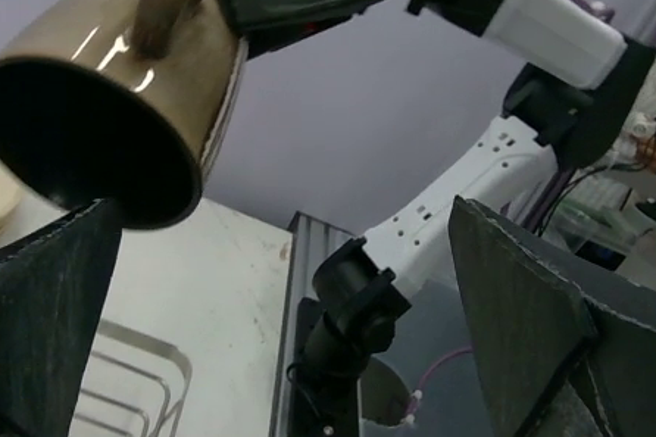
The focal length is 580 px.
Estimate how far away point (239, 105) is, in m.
0.81
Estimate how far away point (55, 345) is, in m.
0.11
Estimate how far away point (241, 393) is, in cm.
54.5
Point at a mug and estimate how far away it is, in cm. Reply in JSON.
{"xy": [106, 102], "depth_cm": 18.7}
